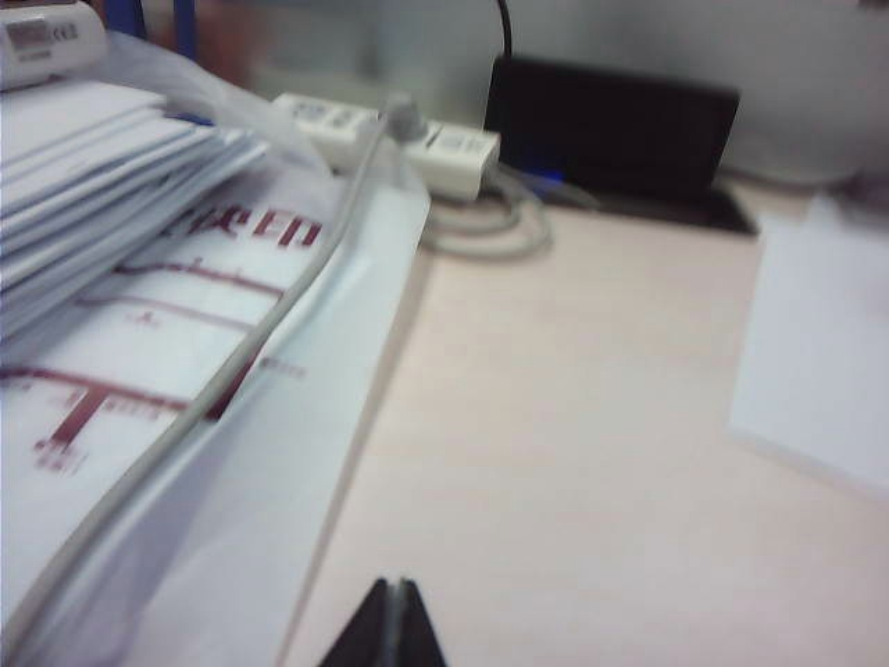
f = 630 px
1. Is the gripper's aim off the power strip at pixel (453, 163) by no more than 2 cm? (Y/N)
N
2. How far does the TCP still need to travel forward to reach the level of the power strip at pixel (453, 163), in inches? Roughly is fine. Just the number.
16
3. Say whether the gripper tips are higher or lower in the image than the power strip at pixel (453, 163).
lower
